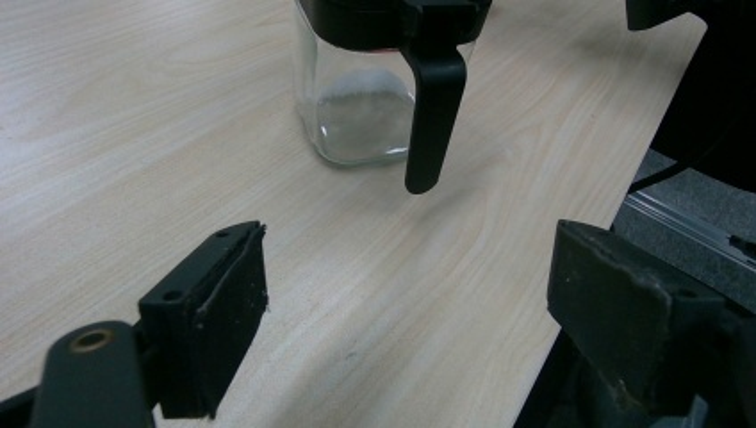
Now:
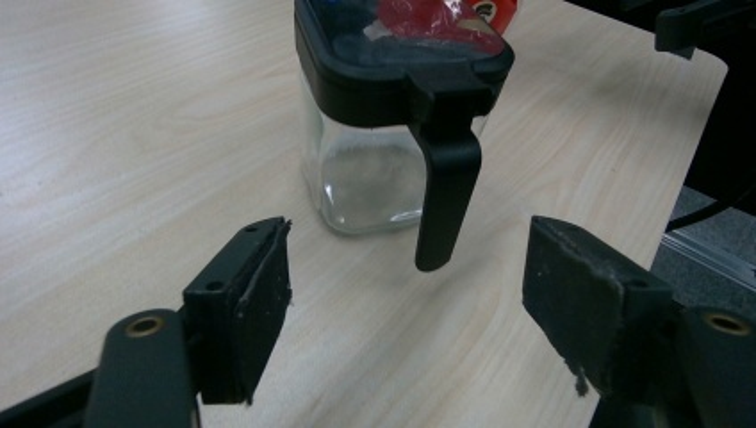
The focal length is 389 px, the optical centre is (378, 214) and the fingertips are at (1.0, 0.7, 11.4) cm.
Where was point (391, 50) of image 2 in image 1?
out of view
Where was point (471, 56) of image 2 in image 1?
out of view
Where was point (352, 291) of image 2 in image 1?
[346, 215]
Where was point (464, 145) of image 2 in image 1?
[450, 62]
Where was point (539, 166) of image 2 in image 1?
[523, 111]
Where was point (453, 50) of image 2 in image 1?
out of view
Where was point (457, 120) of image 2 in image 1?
[444, 39]
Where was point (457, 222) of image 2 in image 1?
[443, 142]
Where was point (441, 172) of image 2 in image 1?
[429, 87]
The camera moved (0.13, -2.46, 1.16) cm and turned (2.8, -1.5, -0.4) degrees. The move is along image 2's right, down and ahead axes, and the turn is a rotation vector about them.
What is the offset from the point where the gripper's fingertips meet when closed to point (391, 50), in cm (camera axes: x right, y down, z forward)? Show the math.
In image 1: out of view, so can't triangulate
Estimated depth ≈ 13.0 cm
Right of the camera = (x - centre x) × depth / focal length = (391 - 378) × 13.0 / 389 = 0.4 cm
Down from the camera = (y - centre y) × depth / focal length = (50 - 214) × 13.0 / 389 = -5.5 cm
Offset = (right, down, depth) - fingertips = (0.4, -5.5, 13.0) - (1.0, 0.7, 11.4) = (-0.6, -6.2, 1.6) cm
Would closing now pinch that exact spot? no
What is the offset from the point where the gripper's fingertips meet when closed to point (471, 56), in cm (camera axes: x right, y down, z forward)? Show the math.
In image 1: out of view, so can't triangulate
Estimated depth ≈ 13.4 cm
Right of the camera = (x - centre x) × depth / focal length = (471 - 378) × 13.4 / 389 = 3.2 cm
Down from the camera = (y - centre y) × depth / focal length = (56 - 214) × 13.4 / 389 = -5.4 cm
Offset = (right, down, depth) - fingertips = (3.2, -5.4, 13.4) - (1.0, 0.7, 11.4) = (2.2, -6.1, 2.0) cm
Would closing now pinch that exact spot? no
